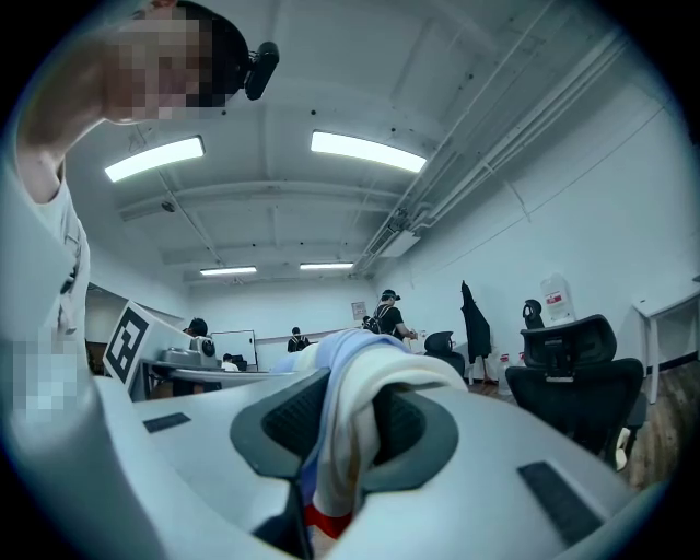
(1) Determine whether the spot at pixel [468, 281] is positioned farther from the camera than the cloth located at [356, 406]. Reply YES or NO.
Solution: YES
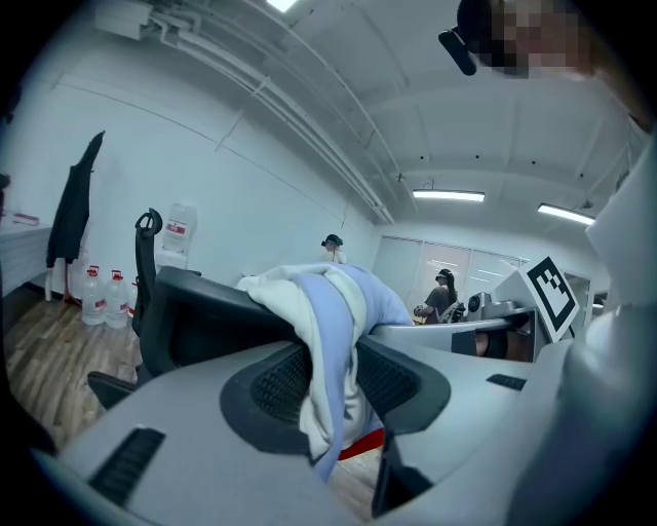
(2) Determine whether the spot at pixel [415, 161] is positioned farther from the camera than the spot at pixel [286, 232]. Reply YES or NO.
Solution: YES
